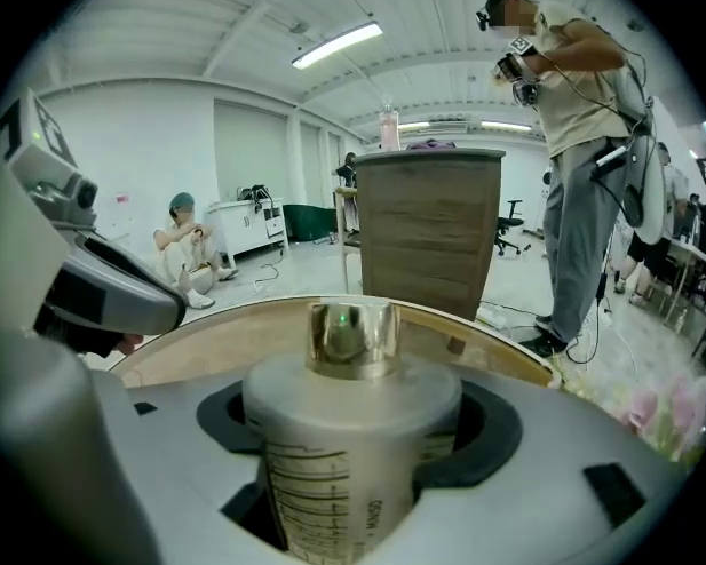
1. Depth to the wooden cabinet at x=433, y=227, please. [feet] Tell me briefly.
Roughly 1.6 feet from the viewpoint.
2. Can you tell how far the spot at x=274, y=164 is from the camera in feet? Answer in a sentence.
The spot at x=274, y=164 sits about 8.5 feet away.
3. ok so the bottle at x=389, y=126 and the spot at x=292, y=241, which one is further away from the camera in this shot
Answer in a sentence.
My answer is the spot at x=292, y=241.
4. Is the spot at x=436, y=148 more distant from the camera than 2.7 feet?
Nope.
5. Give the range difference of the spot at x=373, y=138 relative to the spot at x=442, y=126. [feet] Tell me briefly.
4.3 feet farther.
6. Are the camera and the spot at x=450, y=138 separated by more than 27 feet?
Nope.
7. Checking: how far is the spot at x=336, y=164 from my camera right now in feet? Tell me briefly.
Depth: 12.9 feet.
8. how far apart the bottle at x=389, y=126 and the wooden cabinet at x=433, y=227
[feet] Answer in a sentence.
I'd say 1.3 feet.
